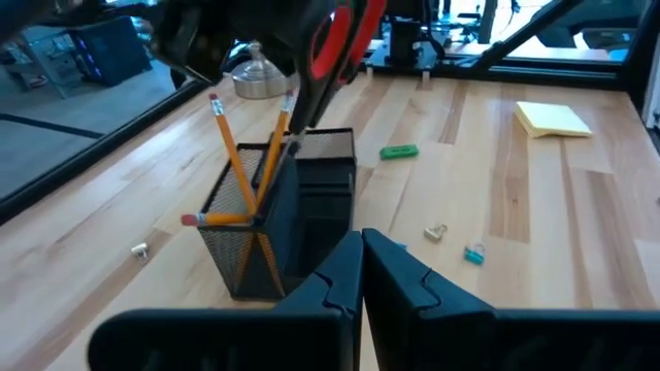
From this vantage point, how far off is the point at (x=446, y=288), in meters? 0.066m.
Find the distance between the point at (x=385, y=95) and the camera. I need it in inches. 22.8in.
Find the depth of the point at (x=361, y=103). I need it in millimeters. 564mm.
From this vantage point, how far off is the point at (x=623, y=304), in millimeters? 265mm.
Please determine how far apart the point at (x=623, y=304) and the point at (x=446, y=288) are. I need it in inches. 11.8in.
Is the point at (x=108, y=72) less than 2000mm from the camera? No.
